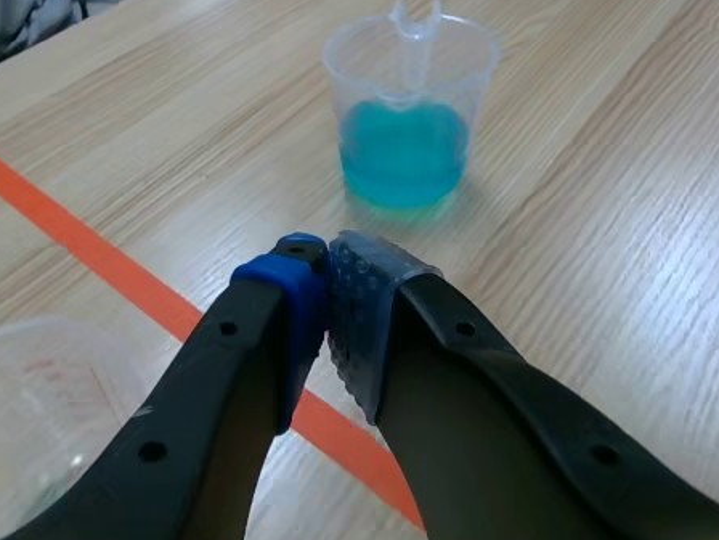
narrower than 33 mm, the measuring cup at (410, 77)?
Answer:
no
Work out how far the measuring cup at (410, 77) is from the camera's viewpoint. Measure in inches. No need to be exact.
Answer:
16
